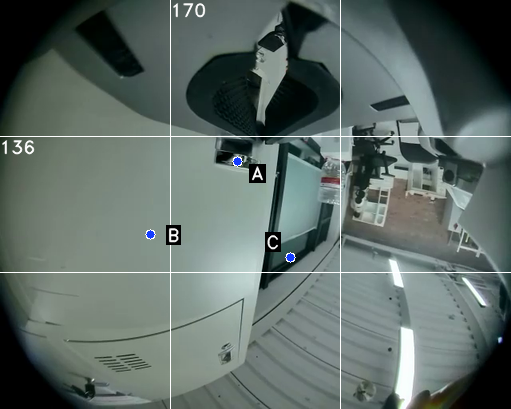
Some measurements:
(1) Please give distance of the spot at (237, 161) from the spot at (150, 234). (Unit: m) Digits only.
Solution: 0.09
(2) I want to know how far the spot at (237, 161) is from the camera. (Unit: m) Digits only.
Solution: 0.10
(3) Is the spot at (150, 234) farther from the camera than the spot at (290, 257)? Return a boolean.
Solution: False
